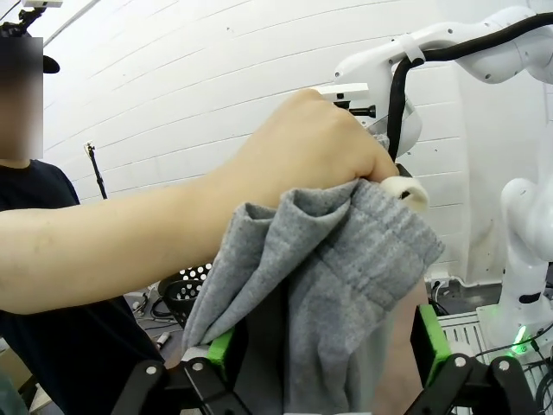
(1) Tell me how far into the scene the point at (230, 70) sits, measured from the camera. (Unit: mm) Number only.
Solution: 1714
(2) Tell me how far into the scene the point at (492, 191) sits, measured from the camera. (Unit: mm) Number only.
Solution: 1468
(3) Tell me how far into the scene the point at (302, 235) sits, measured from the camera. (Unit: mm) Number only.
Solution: 109
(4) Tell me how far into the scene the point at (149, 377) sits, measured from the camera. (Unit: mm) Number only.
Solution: 88
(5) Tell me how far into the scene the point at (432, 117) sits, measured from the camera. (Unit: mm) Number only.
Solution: 1446
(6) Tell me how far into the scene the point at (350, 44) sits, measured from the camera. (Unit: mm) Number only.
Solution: 1521
